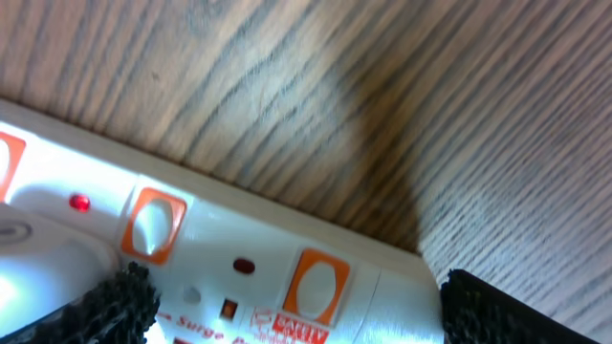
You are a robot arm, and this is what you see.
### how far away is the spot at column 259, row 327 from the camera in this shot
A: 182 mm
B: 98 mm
B

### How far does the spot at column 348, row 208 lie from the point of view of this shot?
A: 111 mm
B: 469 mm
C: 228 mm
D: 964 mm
A

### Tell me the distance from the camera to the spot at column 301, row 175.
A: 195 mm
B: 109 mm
B

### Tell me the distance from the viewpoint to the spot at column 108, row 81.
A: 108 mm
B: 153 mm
A

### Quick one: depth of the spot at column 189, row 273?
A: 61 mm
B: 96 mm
B

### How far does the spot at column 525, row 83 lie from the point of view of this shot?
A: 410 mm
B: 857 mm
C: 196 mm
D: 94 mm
D

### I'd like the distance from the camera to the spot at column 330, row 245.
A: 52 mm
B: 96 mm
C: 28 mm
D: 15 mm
B

